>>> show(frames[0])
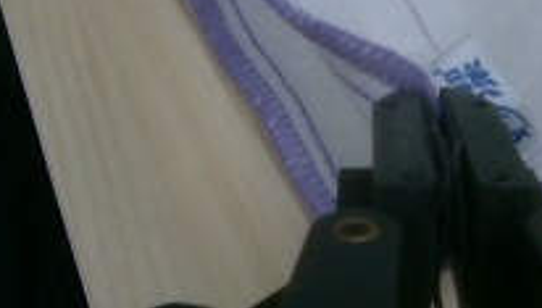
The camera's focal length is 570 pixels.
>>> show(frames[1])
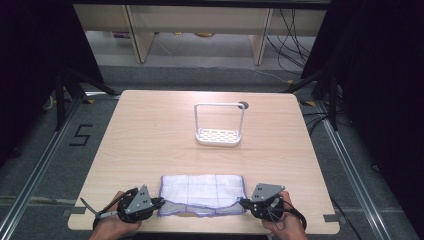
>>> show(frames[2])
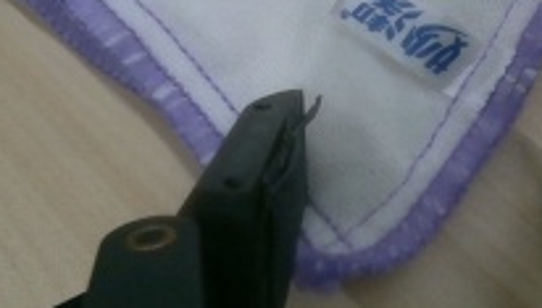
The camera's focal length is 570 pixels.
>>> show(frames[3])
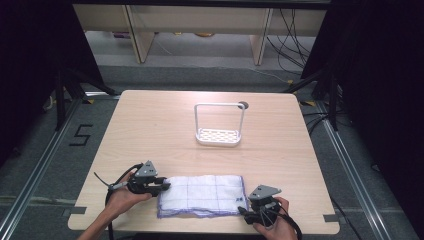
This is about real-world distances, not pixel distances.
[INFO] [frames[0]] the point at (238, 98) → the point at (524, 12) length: 7.3cm
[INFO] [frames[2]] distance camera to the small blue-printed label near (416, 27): 9.7cm
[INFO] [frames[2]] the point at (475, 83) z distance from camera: 10.2cm
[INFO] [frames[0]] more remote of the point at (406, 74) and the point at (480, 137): The point at (406, 74)
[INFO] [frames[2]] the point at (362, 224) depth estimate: 9.6cm
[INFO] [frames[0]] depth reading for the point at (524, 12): 12.3cm
